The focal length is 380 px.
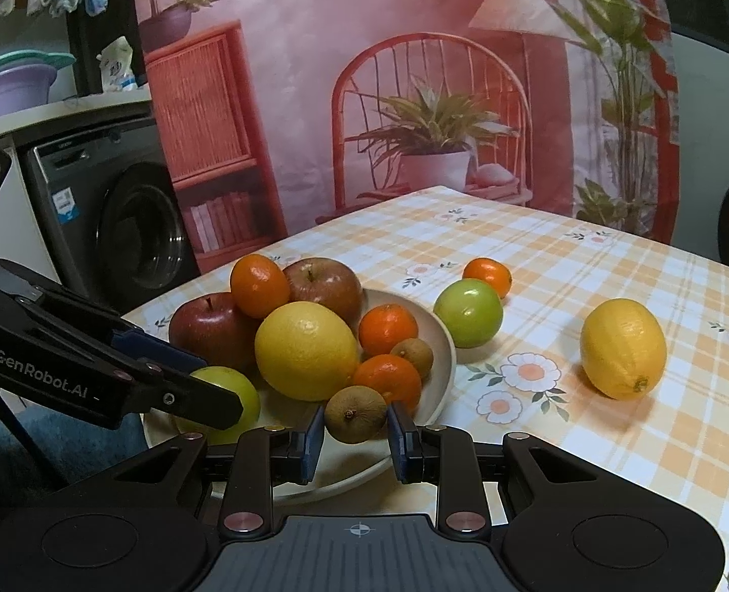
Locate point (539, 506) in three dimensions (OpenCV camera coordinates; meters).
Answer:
(0.032, 0.037, 0.055)

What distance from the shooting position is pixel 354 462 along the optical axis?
0.177m

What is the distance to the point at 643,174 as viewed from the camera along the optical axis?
0.714 meters

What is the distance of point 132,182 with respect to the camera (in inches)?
35.87

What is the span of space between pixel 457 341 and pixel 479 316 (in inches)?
0.86

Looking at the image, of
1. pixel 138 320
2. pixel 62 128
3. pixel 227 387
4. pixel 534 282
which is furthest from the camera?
pixel 62 128

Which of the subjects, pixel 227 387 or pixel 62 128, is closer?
pixel 227 387

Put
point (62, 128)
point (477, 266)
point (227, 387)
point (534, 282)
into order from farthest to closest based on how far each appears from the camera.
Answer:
point (62, 128) → point (534, 282) → point (477, 266) → point (227, 387)

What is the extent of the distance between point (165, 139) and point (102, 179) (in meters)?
0.349

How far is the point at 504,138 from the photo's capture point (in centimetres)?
69.0

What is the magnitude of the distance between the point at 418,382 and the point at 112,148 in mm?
1084

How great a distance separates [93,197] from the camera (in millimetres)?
768

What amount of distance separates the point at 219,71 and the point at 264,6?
0.154 metres

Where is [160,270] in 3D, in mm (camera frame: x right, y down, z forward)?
(-654, -90, 1092)

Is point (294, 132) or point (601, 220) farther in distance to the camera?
point (601, 220)

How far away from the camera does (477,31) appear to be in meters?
0.580

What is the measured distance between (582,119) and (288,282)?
2.585 ft

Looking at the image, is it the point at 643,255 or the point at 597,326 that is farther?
the point at 643,255

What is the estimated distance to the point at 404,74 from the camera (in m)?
0.621

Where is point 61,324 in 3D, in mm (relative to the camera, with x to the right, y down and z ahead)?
(-115, 8, 109)

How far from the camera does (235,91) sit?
1.970ft

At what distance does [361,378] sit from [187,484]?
0.131 meters

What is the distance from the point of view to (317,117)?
2.130 ft
